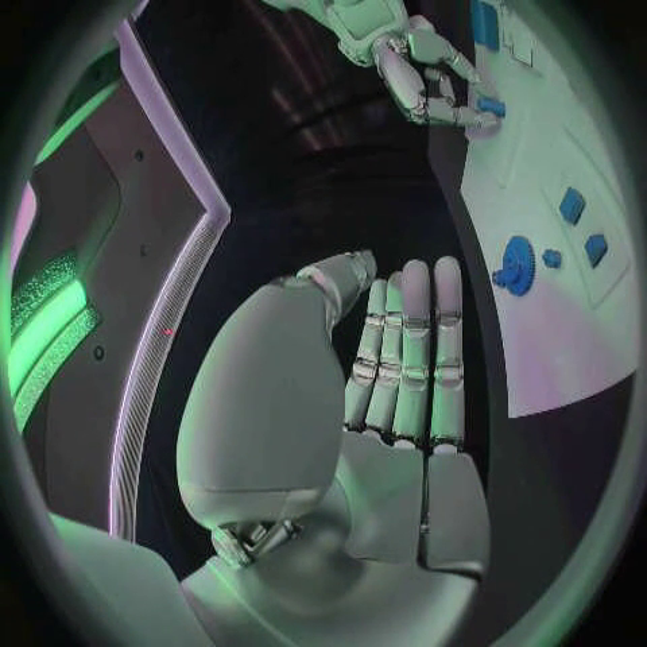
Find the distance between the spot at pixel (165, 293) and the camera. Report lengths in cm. About 101.1 centimeters.
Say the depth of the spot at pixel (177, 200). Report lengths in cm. Roughly 104.7 centimeters from the viewpoint.
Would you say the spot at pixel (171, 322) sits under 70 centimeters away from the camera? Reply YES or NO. NO.
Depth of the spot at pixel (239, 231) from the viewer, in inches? The spot at pixel (239, 231) sits about 48.7 inches away.
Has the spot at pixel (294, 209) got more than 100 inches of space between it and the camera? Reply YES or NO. NO.
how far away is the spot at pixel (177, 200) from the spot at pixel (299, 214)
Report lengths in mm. My estimate is 1070 millimeters.
